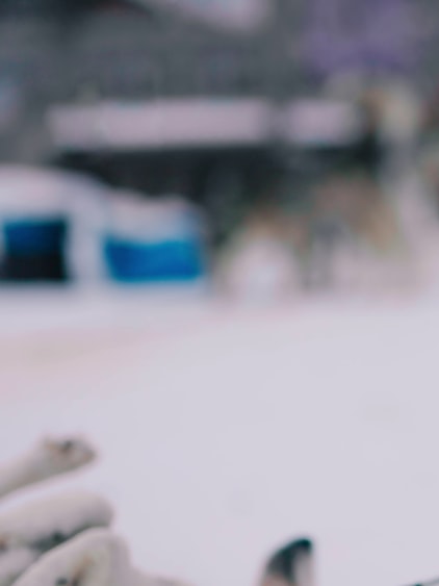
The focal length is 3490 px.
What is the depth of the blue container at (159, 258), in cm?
1084.0
